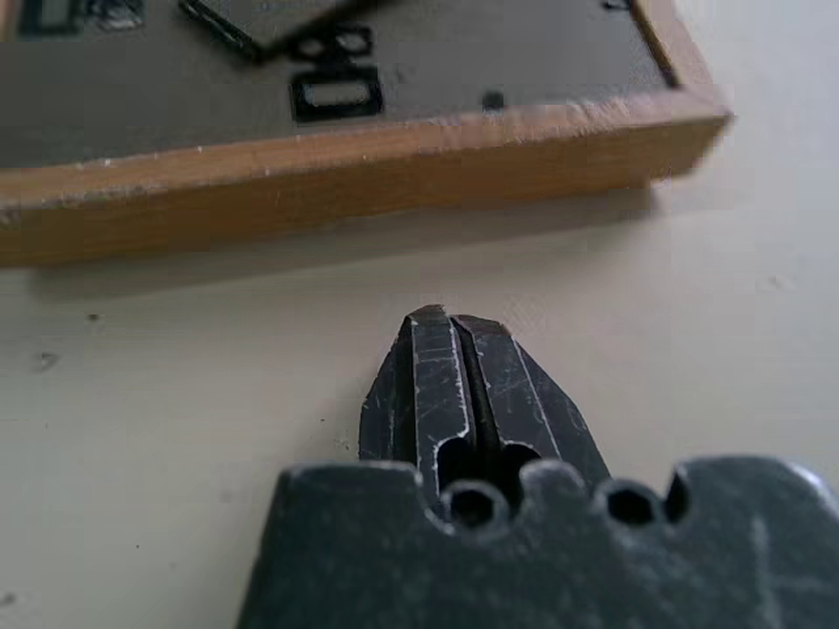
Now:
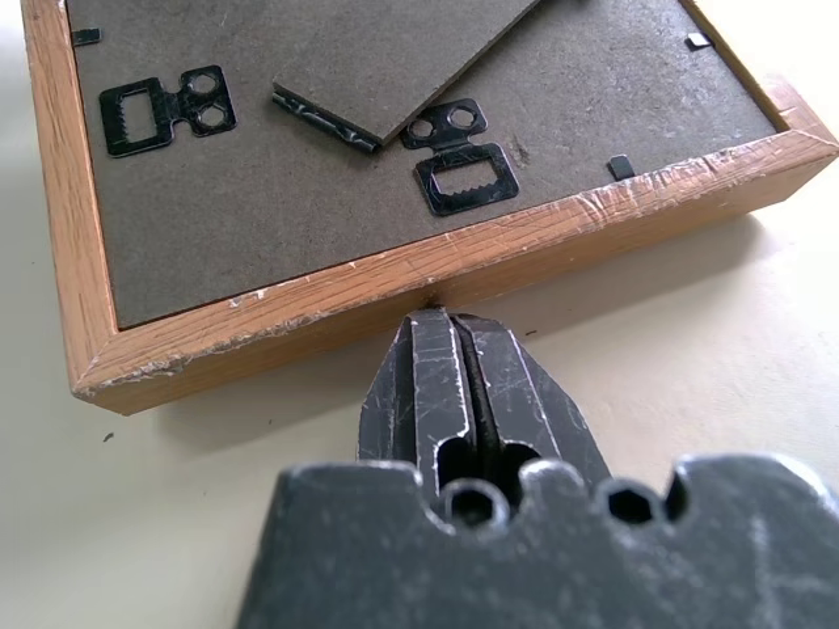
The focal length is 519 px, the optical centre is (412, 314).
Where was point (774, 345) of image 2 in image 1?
hidden
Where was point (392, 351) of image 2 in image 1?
on the gripper
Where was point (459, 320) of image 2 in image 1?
on the gripper
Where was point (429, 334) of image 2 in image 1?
on the gripper
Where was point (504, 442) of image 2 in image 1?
on the gripper
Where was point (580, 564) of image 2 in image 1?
on the gripper
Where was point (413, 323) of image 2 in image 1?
on the gripper
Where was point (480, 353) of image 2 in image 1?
on the gripper
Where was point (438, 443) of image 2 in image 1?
on the gripper
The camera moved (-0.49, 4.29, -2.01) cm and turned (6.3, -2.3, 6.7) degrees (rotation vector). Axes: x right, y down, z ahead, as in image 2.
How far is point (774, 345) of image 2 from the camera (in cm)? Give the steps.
In image 1: hidden, so can't triangulate
Depth by eye ~ 12.5 cm
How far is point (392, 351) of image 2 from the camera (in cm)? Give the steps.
In image 1: it moves with the camera, so can't triangulate
Depth by eye ~ 8.6 cm
